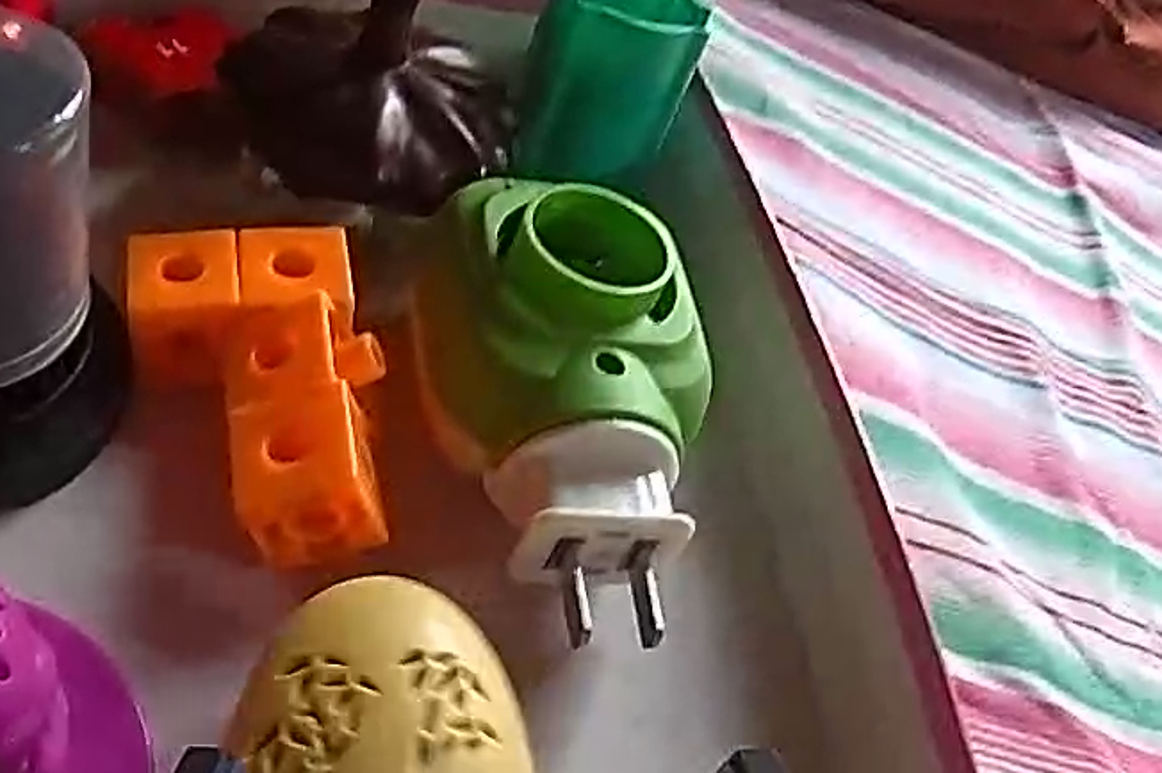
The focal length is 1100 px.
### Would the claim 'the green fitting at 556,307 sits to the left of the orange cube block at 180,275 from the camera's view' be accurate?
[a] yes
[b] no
b

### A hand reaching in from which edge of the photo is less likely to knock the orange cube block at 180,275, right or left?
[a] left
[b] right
b

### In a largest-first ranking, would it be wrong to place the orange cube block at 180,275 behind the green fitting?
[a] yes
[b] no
b

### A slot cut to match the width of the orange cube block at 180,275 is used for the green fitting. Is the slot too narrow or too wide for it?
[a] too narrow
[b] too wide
a

